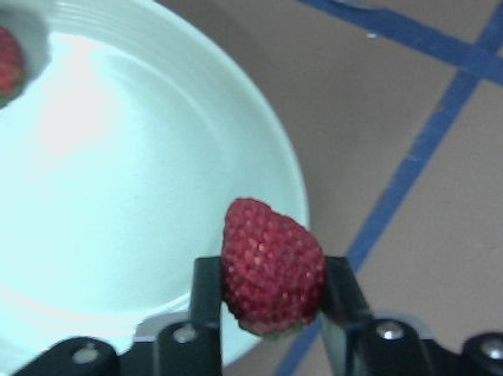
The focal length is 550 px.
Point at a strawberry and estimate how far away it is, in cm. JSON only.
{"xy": [272, 258], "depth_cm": 14.0}
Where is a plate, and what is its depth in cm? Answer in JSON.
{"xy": [40, 221], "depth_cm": 24.1}
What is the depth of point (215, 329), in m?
0.118
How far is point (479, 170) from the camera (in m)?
0.227
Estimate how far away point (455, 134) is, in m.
0.219
